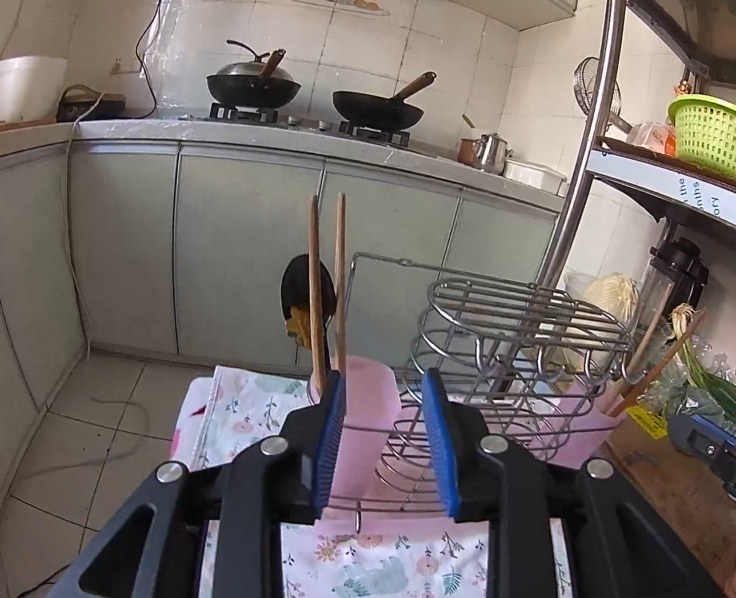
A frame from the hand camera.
<question>Can you tell if the flowered cloth at (383, 583) is more than 0.1m away from the camera?
a. Yes
b. No</question>
<answer>a. Yes</answer>
<question>Can you tell if point (546, 238) is more than 0.43m away from the camera?
a. Yes
b. No</question>
<answer>a. Yes</answer>
<question>Can you tell if point (626, 451) is more than 0.2m away from the camera?
a. Yes
b. No</question>
<answer>a. Yes</answer>
